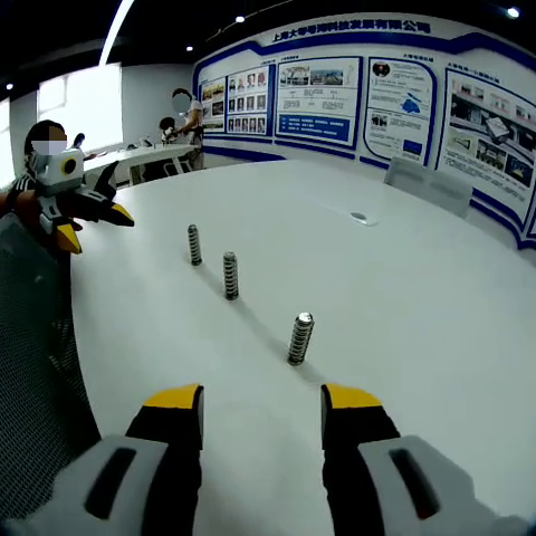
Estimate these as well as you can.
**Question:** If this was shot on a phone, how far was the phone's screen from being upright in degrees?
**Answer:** 34°.

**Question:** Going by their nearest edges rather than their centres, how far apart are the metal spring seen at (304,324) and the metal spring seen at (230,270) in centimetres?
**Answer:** 9.8 centimetres.

